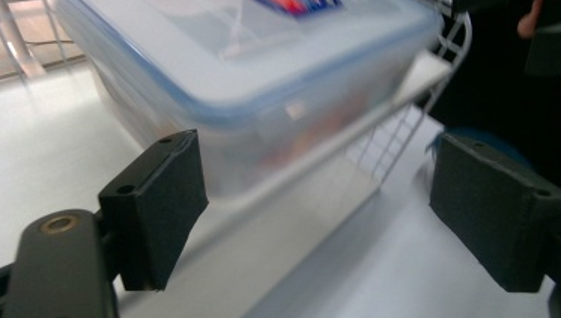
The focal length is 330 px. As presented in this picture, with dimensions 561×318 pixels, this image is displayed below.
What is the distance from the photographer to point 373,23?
0.613 feet

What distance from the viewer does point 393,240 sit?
40.6 centimetres

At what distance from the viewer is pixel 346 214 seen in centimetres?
40.3

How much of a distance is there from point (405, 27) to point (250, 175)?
5.07 inches

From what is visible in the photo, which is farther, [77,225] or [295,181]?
[295,181]

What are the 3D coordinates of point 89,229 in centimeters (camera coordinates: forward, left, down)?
(6.6, 3.8, 1.4)

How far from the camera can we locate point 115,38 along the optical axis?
0.428 feet

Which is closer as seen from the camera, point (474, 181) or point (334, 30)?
point (474, 181)

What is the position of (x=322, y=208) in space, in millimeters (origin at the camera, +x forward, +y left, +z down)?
(403, -53, 62)

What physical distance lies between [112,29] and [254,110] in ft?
0.223

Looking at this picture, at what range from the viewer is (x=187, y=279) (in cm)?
31.9

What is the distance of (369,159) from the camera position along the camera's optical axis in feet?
1.627

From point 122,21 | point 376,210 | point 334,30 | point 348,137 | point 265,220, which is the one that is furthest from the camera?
point 376,210

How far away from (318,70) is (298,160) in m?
0.057

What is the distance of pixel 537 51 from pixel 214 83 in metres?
0.156

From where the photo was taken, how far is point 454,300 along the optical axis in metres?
0.365

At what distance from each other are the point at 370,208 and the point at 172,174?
15.17 inches

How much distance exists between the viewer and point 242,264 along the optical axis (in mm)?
338

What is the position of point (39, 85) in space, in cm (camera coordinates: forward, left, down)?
(20.5, 14.6, -4.5)

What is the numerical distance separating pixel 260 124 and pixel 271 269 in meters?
0.248

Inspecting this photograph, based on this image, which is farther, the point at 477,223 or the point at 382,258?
the point at 382,258

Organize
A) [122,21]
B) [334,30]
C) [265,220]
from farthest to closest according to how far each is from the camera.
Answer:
[265,220], [334,30], [122,21]

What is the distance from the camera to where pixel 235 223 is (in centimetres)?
16.3
